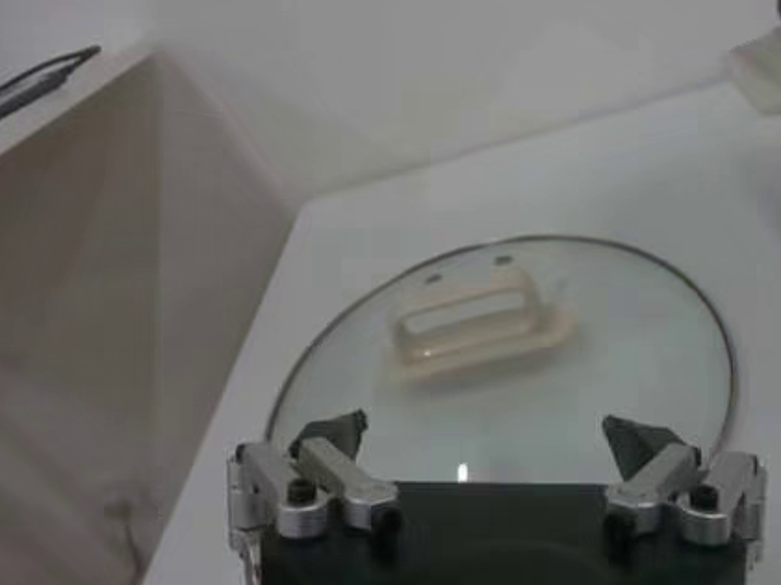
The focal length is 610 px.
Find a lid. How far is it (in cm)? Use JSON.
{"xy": [540, 333], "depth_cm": 34.7}
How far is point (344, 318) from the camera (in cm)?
47.2
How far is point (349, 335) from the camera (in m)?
0.45
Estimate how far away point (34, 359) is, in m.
0.84
